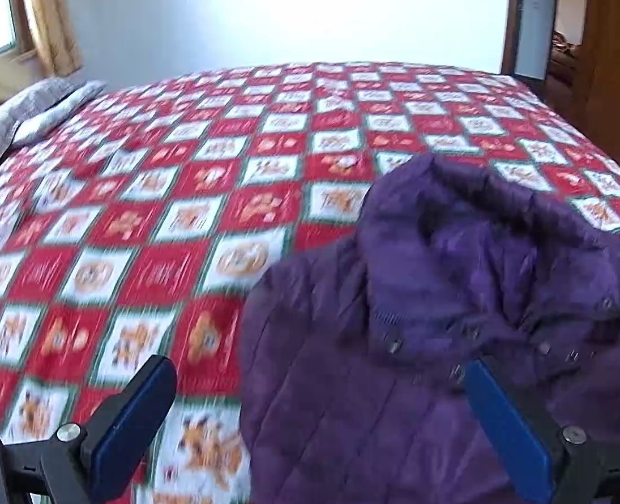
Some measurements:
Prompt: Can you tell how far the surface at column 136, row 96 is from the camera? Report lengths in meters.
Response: 0.96 m.

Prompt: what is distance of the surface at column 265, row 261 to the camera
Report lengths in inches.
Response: 13 in.

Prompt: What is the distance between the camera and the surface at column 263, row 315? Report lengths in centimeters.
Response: 25 cm.

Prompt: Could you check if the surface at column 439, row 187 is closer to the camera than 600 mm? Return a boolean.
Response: True

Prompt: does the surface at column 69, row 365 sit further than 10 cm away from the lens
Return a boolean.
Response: True

